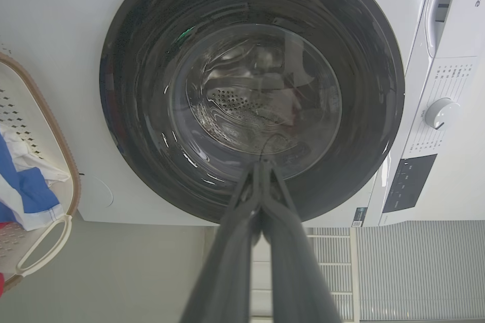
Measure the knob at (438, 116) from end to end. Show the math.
Actual size ≈ 5.7 cm
Edges: (432, 127), (450, 98)
Apparent size = √((450 − 432)² + (127 − 98)²) = 34 px
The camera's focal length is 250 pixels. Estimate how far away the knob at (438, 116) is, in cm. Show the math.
Depth = focal length × actual size / apparent size = 250 × 5.7 / 34 = 41.9 cm
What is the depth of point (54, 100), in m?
0.450
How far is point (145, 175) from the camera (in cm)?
47.4
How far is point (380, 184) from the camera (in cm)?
53.9
